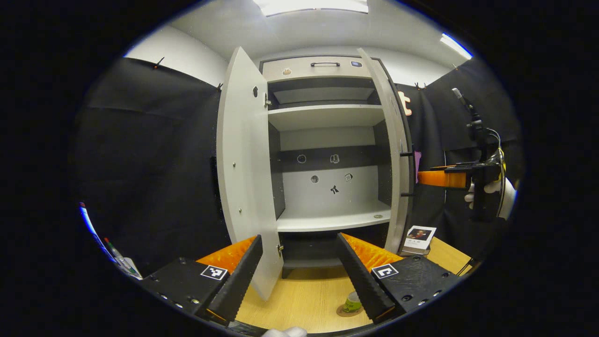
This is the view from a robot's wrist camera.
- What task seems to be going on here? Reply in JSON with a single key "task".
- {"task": "using a gripper to work with a small cabinet, perhaps opening it or putting something inside"}
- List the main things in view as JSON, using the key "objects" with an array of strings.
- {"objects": ["cabinet", "gripper fingers with square markers", "wooden surface", "small green object", "black curtains", "ceiling lights", "second gripper-like device with an orange part"]}
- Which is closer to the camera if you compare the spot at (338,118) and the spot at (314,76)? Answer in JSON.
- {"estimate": "spot at (314,76)"}
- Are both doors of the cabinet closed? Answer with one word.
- No
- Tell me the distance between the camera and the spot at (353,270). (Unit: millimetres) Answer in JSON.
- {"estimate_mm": 89}
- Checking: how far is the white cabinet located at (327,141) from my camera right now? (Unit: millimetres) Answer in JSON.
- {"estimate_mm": 721}
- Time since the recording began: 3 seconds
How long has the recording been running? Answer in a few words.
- 3 seconds
